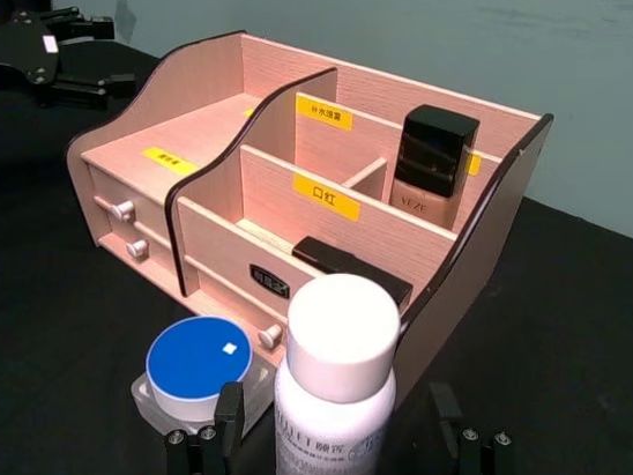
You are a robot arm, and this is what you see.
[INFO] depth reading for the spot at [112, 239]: 38 cm.
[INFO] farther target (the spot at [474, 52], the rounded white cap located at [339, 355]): The spot at [474, 52].
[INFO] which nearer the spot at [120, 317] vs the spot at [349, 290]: The spot at [349, 290].
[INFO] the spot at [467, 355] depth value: 31 cm.
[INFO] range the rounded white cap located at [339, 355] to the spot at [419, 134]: 16 cm.
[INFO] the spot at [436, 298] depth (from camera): 22 cm.
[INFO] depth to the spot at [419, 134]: 25 cm.
